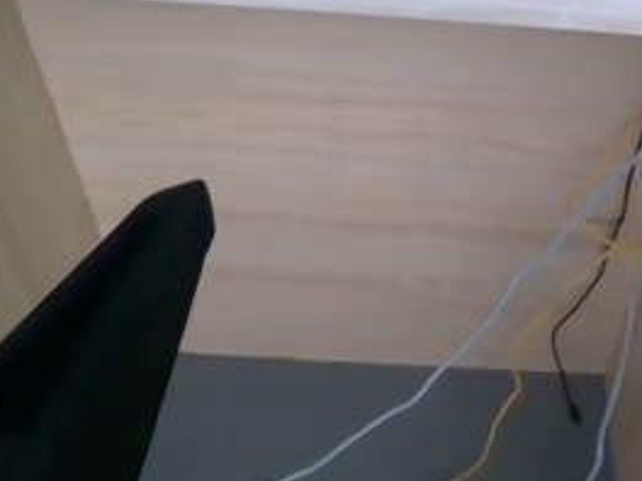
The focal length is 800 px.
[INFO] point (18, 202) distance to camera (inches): 36.4
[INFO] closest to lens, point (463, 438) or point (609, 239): point (609, 239)
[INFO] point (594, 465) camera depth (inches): 43.4
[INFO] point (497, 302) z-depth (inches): 43.6
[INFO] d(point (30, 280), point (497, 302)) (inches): 22.9
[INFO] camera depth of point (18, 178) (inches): 36.3
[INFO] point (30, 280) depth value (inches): 37.7
